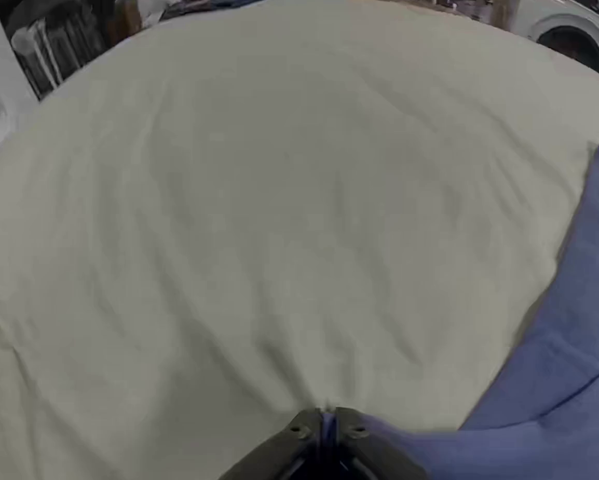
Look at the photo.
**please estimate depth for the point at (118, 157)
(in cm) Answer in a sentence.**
The depth of the point at (118, 157) is 22 centimetres.

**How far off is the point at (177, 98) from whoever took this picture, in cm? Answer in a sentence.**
The z-distance from the camera to the point at (177, 98) is 27 centimetres.

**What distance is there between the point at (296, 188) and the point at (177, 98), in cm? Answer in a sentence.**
The real-world distance between the point at (296, 188) and the point at (177, 98) is approximately 20 centimetres.

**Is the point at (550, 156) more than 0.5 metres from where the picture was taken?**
No

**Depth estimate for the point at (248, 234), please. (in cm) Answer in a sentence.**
In this image, the depth of the point at (248, 234) is roughly 16 centimetres.

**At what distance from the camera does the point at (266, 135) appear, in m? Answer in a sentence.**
The point at (266, 135) is at a depth of 0.21 metres.

